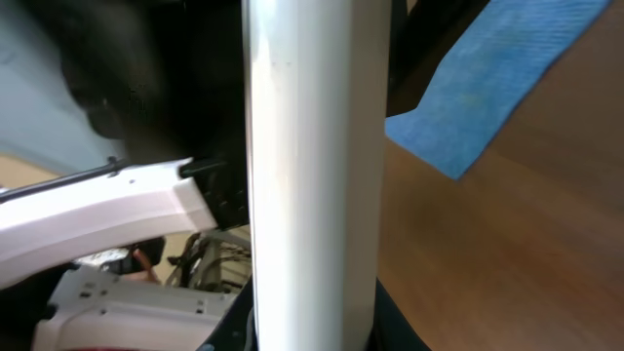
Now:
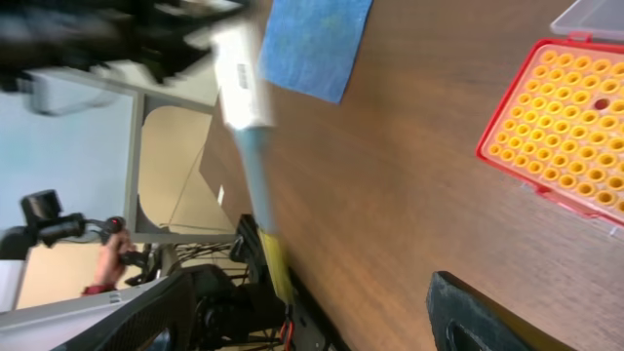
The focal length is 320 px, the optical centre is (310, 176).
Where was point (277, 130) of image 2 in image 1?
[376, 180]
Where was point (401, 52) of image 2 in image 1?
[549, 155]
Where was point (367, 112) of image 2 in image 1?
[490, 201]
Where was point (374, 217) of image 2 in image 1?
[471, 312]
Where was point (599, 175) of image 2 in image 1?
out of view
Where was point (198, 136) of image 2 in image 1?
hidden
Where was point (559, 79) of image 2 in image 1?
out of view
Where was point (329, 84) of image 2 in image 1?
[450, 157]
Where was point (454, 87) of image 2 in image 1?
[615, 215]
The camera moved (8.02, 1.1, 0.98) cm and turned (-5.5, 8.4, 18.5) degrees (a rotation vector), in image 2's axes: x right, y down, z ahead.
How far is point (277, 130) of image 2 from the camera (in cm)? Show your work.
In image 1: (376, 180)
Lens distortion: small
With the camera's turn undone = (376, 180) rotated by (5.5, -8.4, -18.5) degrees = (322, 136)
Disparity in x = 322 - 277 = 45 px
Pixels from centre = 322 - 310 = 12 px
Depth = (focal length * move right - pixels from centre * move ahead) / disparity = (320 * 8.02 - 12 * 0.98) / 45 = (2566.4 - 11.76) / 45 = 2554.64 / 45 = 56.8 cm
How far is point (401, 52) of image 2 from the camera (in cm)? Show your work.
In image 1: (549, 155)
Lens distortion: small
With the camera's turn undone = (549, 155) rotated by (5.5, -8.4, -18.5) degrees = (466, 65)
Disparity in x = 466 - 401 = 65 px
Pixels from centre = 466 - 310 = 156 px
Depth = (focal length * move right - pixels from centre * move ahead) / disparity = (320 * 8.02 - 156 * 0.98) / 65 = (2566.4 - 152.88) / 65 = 2413.52 / 65 = 37.1 cm
